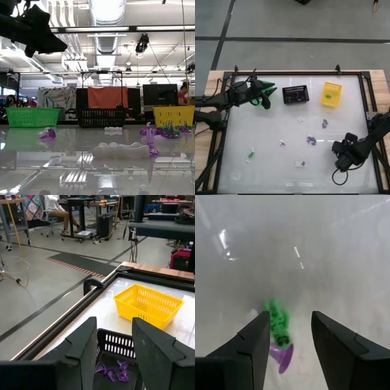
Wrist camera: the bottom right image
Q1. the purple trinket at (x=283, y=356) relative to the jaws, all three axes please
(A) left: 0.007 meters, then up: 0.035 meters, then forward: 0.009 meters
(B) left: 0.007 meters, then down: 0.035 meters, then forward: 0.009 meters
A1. B

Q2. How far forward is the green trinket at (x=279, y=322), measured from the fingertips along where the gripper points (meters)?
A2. 0.008 meters

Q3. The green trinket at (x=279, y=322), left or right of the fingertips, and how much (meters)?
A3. left: 0.010 meters

